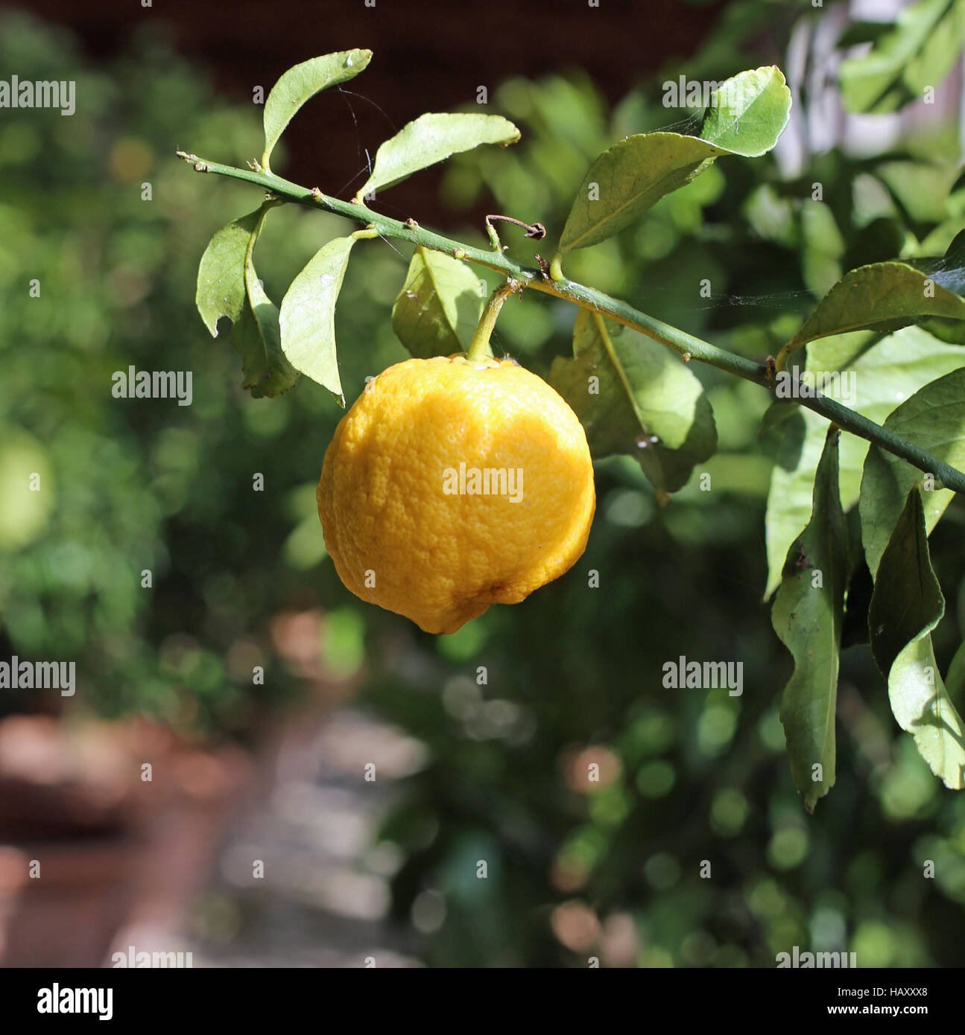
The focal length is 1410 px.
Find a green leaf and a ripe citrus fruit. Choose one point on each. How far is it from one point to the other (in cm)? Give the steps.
Green leaf: pixel (814, 631), depth ~ 35.5 cm
Ripe citrus fruit: pixel (456, 488), depth ~ 33.3 cm
Gap across the image ~ 9.7 cm
Depth gap = 35.5 - 33.3 = 2.2 cm
Total distance = sqrt(gap across the image**2 + depth gap**2) = sqrt(9.7**2 + 2.2**2) = 9.9 cm
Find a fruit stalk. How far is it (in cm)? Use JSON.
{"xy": [489, 321], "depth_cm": 34.7}
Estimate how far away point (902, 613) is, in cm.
34.4
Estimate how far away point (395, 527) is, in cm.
33.6
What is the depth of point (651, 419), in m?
0.40
